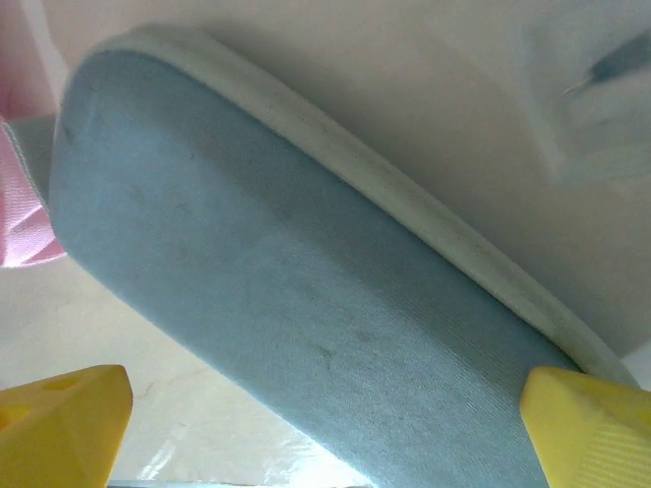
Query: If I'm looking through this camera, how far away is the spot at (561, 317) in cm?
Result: 9.6 centimetres
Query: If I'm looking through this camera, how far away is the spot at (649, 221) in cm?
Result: 9.5 centimetres
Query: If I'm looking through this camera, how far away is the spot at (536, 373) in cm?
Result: 9.0 centimetres
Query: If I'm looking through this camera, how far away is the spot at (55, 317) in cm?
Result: 21.6 centimetres
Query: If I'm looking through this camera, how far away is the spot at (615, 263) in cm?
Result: 10.2 centimetres
